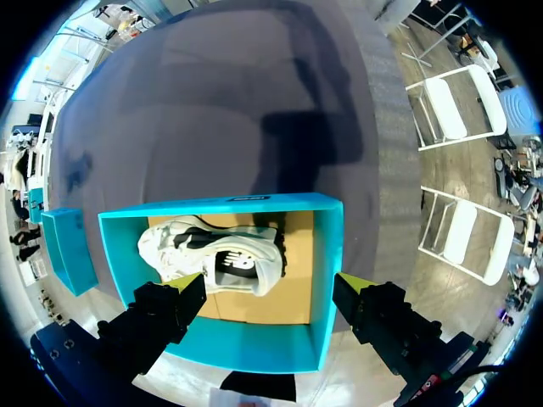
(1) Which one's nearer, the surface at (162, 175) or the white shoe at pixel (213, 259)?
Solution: white shoe at pixel (213, 259)
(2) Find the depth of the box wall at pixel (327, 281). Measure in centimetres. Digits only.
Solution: 20.6
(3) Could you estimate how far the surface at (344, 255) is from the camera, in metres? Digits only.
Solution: 0.319
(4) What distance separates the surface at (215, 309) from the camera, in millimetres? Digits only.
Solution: 353
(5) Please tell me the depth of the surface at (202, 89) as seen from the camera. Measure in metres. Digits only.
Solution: 0.296
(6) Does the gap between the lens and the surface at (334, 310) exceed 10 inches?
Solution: no
